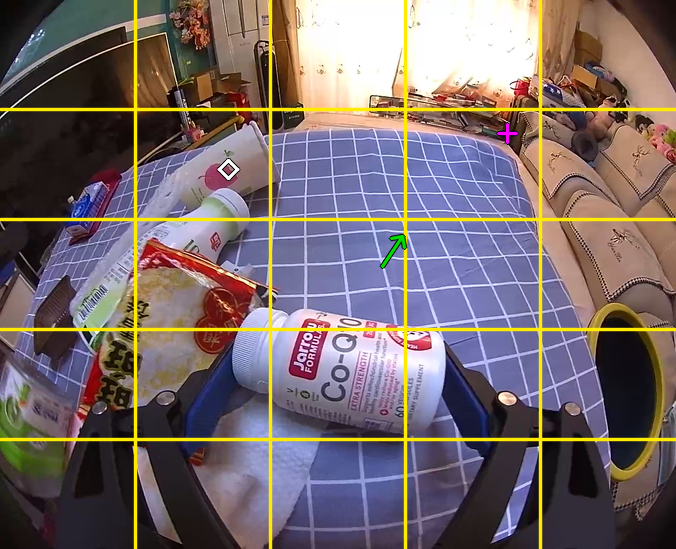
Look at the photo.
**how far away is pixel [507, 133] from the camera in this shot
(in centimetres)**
Roughly 167.3 centimetres.

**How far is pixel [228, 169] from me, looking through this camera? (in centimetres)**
The depth is 18.4 centimetres.

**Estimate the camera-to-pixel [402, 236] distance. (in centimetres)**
Approximately 19.4 centimetres.

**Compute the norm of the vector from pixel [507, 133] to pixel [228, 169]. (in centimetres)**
Approximately 248.8 centimetres.

